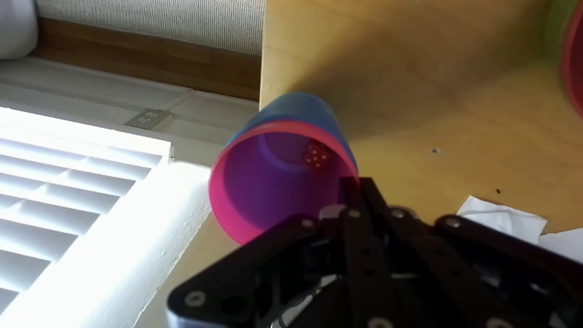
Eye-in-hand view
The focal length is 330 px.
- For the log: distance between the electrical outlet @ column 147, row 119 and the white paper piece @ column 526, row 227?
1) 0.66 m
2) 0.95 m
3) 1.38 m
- 2
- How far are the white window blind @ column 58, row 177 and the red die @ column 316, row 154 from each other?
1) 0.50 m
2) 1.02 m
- 1
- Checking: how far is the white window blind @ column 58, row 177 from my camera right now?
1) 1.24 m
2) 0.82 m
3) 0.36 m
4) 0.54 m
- 4
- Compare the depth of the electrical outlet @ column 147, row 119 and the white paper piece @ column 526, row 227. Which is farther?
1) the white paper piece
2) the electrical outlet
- 2
